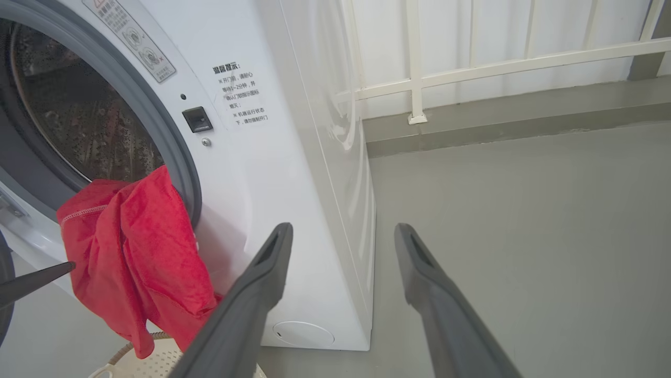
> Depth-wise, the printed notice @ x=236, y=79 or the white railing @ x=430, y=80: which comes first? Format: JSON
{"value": "printed notice"}
